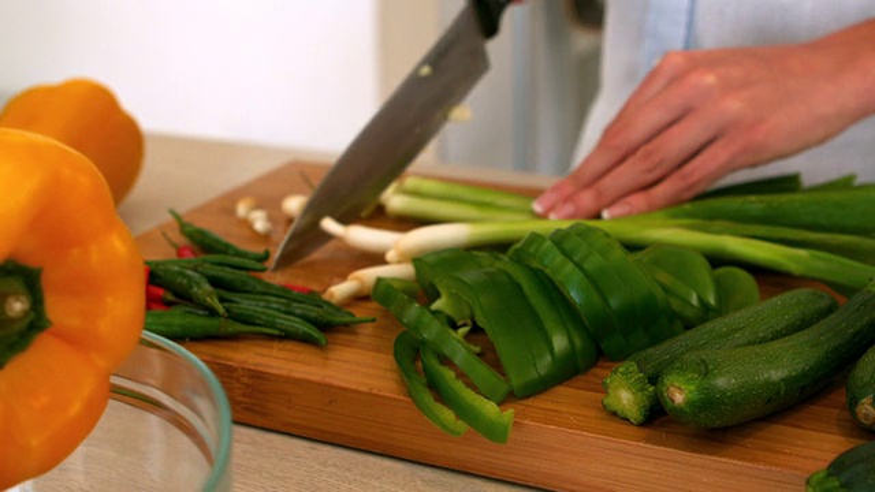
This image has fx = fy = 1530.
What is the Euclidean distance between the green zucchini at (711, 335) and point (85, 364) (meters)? 0.346 m
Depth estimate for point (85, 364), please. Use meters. 0.723 m
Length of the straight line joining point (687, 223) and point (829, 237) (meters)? 0.097 m
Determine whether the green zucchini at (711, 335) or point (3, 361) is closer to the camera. point (3, 361)
